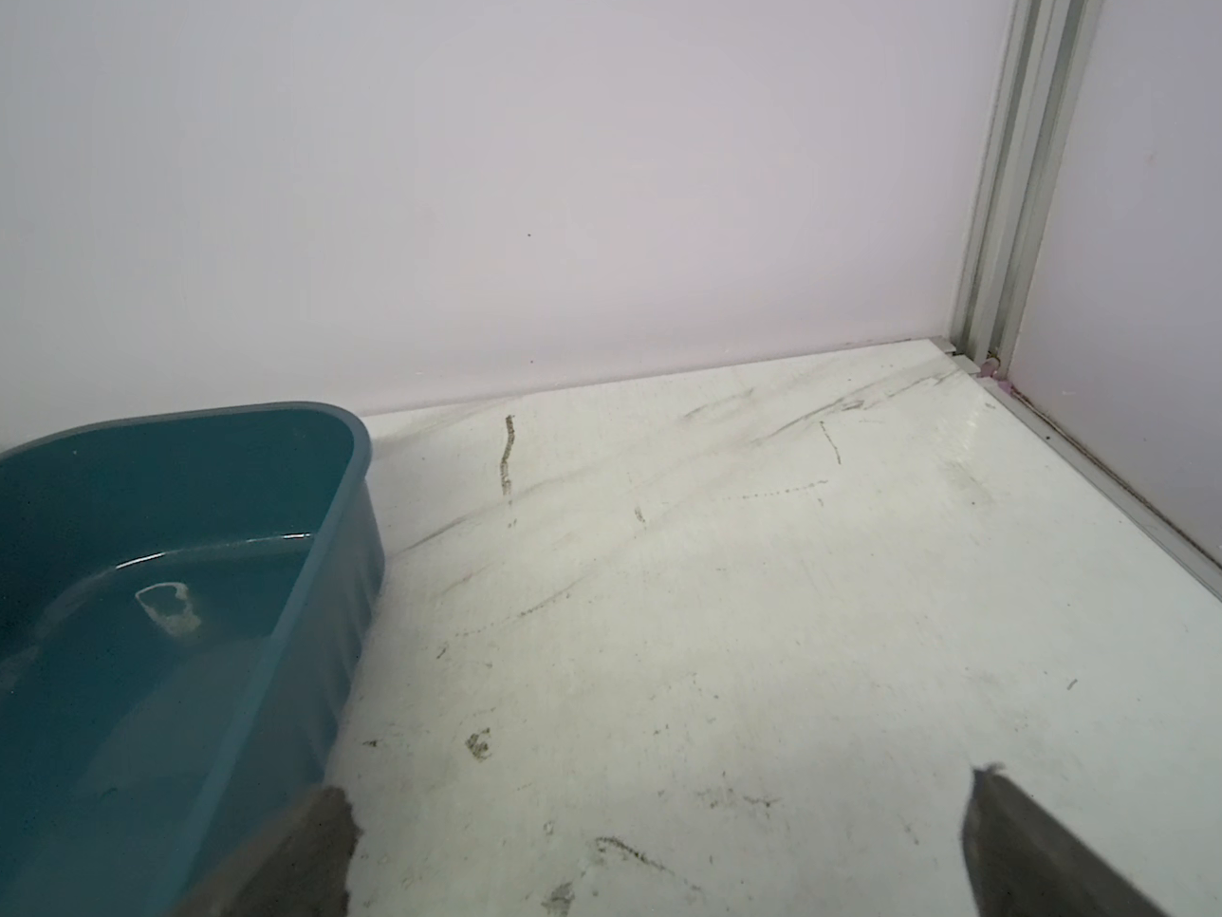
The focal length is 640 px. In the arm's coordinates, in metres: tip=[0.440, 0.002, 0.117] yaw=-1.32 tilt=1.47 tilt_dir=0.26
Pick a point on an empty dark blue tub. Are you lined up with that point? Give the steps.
Empty dark blue tub: pixel (329, 607)
Where the gripper would land if lowered straight down: below the image
Gap right in the image ≈ -0.101 m
Gap up in the image ≈ 0.093 m
Image right, in the arm's axes = (cos(yaw), sin(yaw)) = (cos(-1.32), sin(-1.32)) = (0.248, -0.969)
Image up, in the arm's axes = (-sin(yaw), cos(yaw)) = (0.969, 0.248)
Move = gap right × image right + gap up × image up = -0.101 × (0.248, -0.969) + 0.093 × (0.969, 0.248) = (0.065, 0.121) m
Target = tip + move = (0.440, 0.002) + (0.065, 0.121) = (0.505, 0.123) m
Distance to move = √(0.065² + 0.121²) = 0.137 m
Lined up (within 0.02 m)? 0.137 ≥ 0.02, so no
